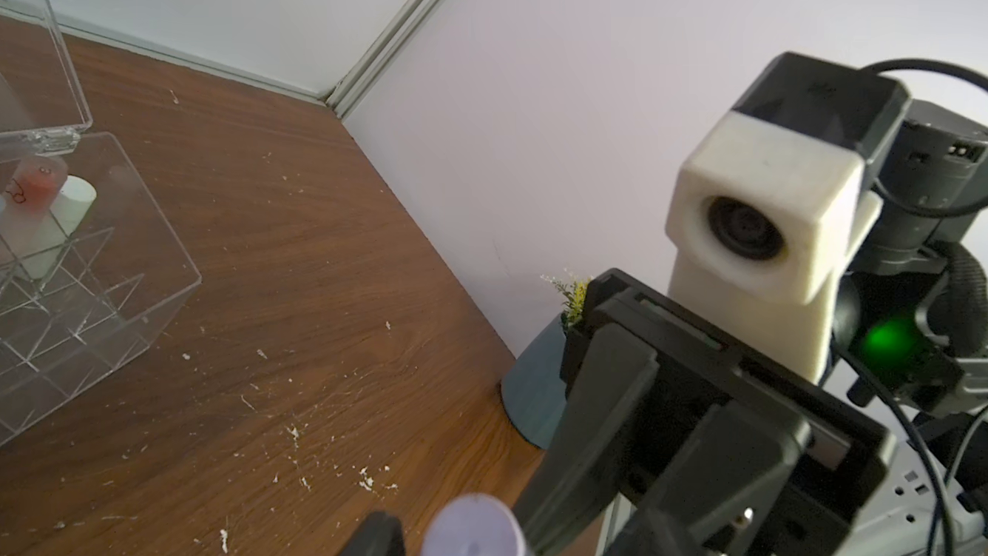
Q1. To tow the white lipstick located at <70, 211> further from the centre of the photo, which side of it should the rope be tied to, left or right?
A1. left

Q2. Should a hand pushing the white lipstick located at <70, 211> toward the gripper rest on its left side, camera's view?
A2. yes

